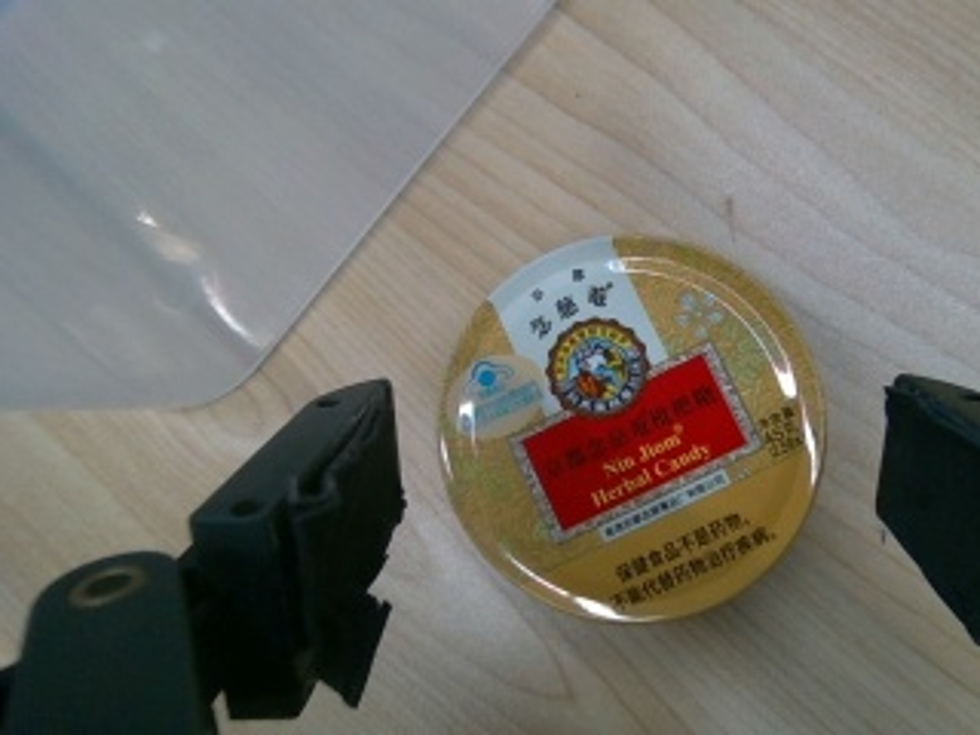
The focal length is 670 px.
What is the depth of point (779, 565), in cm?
13.5
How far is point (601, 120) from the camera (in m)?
0.149
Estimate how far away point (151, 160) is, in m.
0.157
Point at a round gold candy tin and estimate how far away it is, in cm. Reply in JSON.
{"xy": [632, 411], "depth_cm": 11.9}
